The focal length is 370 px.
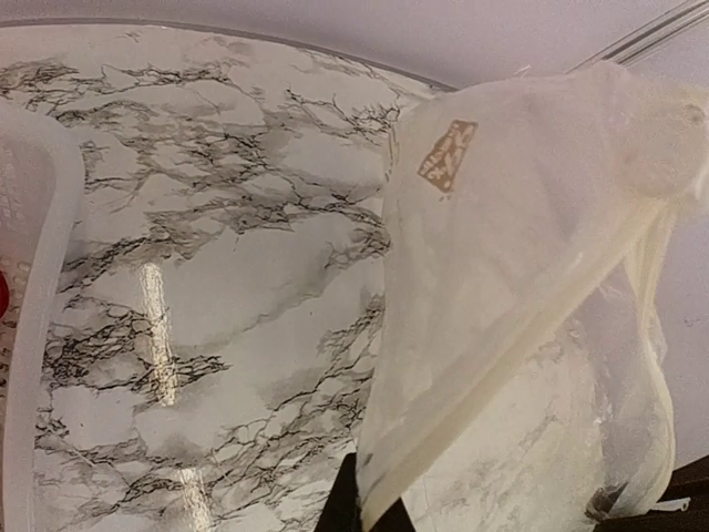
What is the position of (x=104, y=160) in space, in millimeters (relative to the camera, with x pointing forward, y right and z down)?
(226, -192, -85)

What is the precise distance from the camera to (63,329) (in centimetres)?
18.6

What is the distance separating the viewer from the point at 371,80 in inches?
16.27

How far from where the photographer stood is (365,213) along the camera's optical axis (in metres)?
0.349

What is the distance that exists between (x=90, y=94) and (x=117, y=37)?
3.00 inches

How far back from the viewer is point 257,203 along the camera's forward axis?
0.289m

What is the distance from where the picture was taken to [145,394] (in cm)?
20.7

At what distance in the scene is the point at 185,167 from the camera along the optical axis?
26.2cm

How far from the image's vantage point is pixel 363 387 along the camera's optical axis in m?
0.298

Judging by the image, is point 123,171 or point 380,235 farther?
point 380,235

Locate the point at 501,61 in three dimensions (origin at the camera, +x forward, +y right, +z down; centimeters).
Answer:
(48.8, 21.7, -32.8)

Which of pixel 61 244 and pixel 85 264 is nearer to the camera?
pixel 61 244

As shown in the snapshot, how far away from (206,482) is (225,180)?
225mm

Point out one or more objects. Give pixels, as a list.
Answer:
- zip-top bag (521, 277)

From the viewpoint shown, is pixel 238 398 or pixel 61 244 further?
pixel 238 398

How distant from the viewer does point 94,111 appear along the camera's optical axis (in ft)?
0.743

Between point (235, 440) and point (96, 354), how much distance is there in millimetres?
110

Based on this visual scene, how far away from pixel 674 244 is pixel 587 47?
34.5cm
